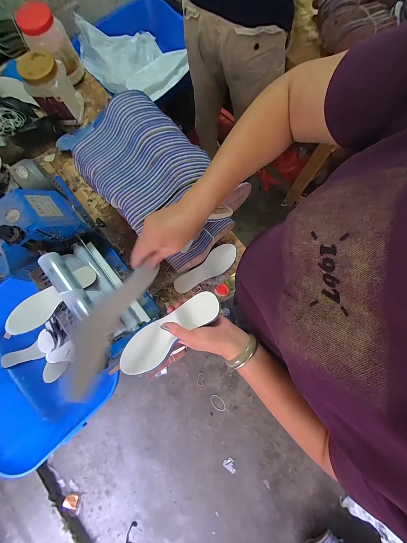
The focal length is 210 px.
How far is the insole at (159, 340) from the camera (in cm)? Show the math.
Edge pixels: (121, 371), (214, 294)
Physical span ~ 23.1 cm
Apparent span = sqrt((214 - 121)**2 + (371 - 294)**2) = 121 px
Depth = focal length * physical span / apparent span = 210 * 23.1 / 121 = 40.1 cm
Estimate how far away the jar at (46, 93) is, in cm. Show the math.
Edge pixels: (30, 51), (75, 126)
Physical span ~ 32.1 cm
Apparent span = sqrt((75 - 30)**2 + (126 - 51)**2) = 87 px
Depth = focal length * physical span / apparent span = 210 * 32.1 / 87 = 77.5 cm
